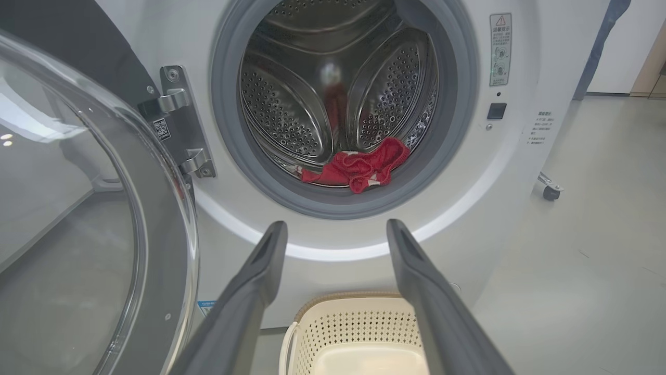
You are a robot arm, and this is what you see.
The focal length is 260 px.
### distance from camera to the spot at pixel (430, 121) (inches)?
It's about 14.6 inches away.

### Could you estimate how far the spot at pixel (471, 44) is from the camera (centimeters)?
The camera is 27.7 centimeters from the spot at pixel (471, 44).

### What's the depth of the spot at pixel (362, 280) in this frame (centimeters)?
Somewhere near 45.0 centimeters.

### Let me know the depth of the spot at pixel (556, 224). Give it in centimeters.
Around 81.7 centimeters.

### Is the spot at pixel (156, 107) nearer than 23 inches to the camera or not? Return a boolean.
True

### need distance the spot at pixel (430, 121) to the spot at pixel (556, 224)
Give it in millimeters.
approx 772 millimeters

